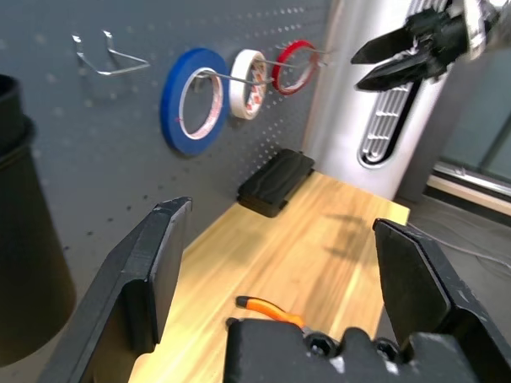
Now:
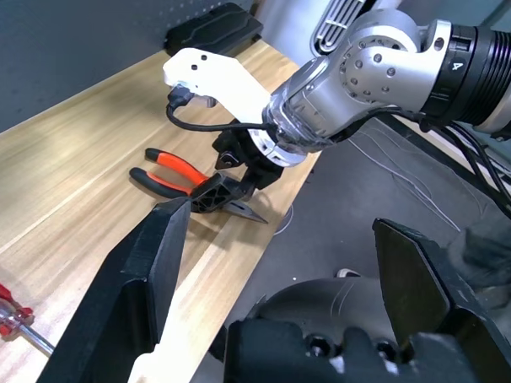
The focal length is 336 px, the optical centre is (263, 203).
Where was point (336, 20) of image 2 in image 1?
[377, 134]
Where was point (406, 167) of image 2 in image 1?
[490, 246]
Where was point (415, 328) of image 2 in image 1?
on the gripper
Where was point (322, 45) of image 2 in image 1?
[369, 157]
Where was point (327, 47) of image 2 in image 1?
[374, 157]
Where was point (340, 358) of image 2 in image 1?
on the gripper
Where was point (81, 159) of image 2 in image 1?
[184, 316]
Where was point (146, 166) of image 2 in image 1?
[238, 313]
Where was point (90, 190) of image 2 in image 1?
[195, 345]
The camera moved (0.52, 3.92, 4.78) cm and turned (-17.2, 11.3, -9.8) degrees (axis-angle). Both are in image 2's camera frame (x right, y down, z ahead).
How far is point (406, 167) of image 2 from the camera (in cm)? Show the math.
Same point in image 1: (490, 246)
Lens distortion: small
Corrected for the turn = (490, 246) rotated by (17.2, -11.3, 9.8) degrees = (402, 174)
Shift in y = 174 - 167 = 7 px, too small to triangulate
Depth by eye ≈ 171.3 cm
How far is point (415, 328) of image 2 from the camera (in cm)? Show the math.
Same point in image 1: it moves with the camera, so can't triangulate
Depth by eye ≈ 9.6 cm
